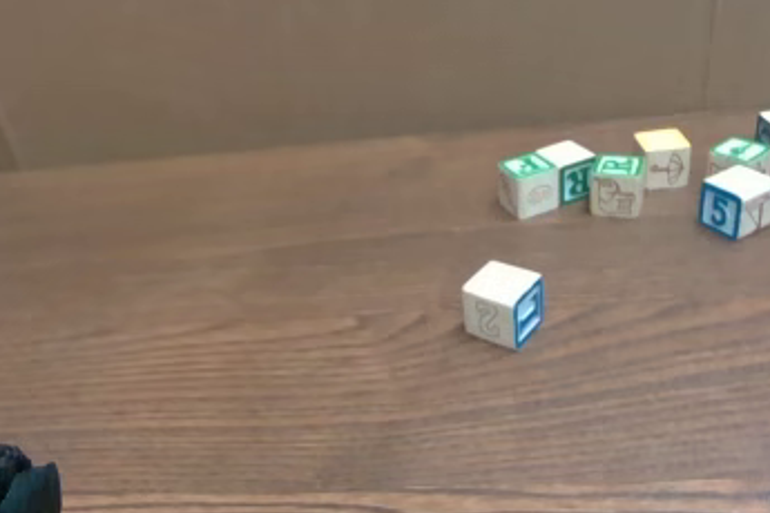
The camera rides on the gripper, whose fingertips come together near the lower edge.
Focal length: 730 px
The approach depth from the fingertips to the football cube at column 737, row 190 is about 31.0 centimeters.
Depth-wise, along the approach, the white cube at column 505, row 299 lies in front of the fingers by 23.3 centimeters.
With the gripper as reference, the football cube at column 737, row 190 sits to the right.
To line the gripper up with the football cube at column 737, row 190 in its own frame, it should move 19.7 centimeters right and 8.7 centimeters down.
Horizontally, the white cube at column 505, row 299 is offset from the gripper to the right.
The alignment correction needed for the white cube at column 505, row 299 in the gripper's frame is 5.6 centimeters right and 11.2 centimeters down.
